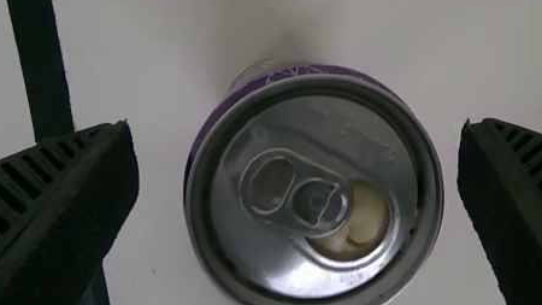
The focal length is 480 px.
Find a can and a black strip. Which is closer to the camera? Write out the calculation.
Can: at (313, 187), depth ≈ 9.8 cm
Black strip: at (30, 4), depth ≈ 22.3 cm
Comparison: 9.8 < 22.3
Closer to the camera: can
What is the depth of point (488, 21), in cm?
26.0
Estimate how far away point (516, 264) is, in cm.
8.3
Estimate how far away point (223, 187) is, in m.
0.096
